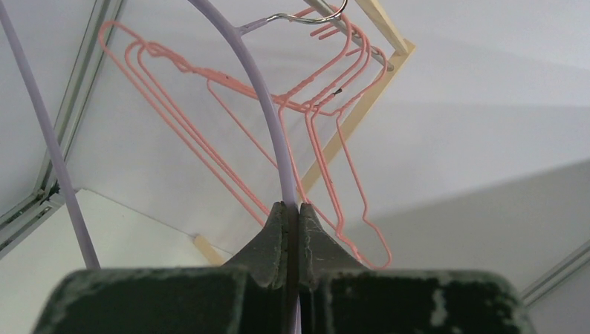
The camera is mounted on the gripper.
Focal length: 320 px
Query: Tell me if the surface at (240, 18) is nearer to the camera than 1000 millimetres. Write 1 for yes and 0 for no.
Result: 1
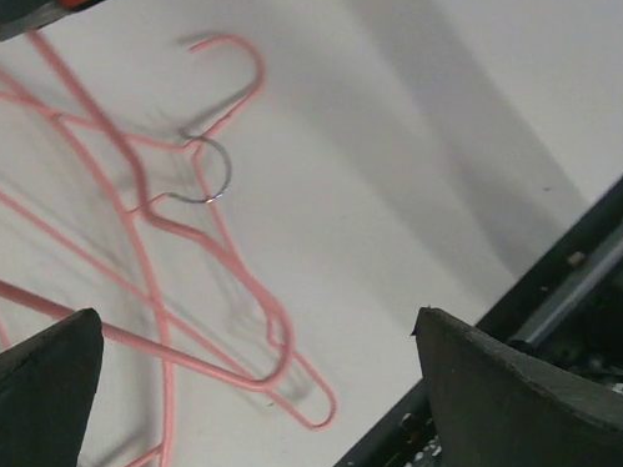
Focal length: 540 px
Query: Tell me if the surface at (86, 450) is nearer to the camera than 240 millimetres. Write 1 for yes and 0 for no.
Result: 0
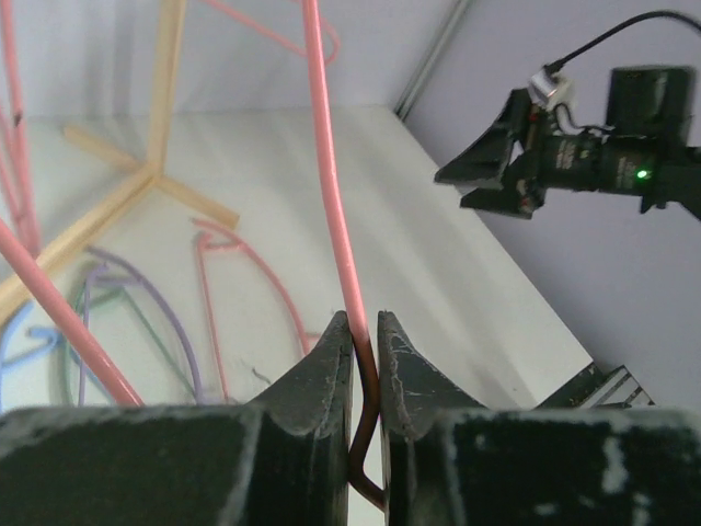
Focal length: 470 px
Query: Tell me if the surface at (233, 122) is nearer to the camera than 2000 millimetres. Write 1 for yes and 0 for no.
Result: 1
